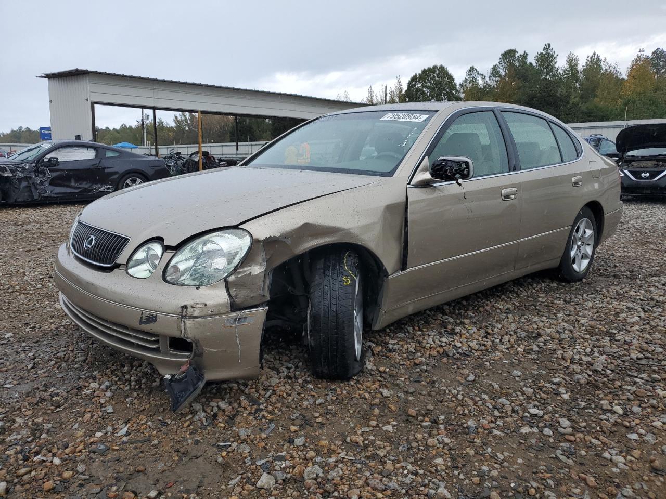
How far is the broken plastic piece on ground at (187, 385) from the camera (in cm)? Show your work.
Opposite edges: (169, 396), (204, 375)
Physical size ~ 18.1 cm
Size in pixels = sqrt((204 - 169)**2 + (396 - 375)**2) = 41 px
Focal length ~ 530 px
Depth = focal length * physical size / size in pixels = 530 * 18.1 / 41 = 234.0 cm
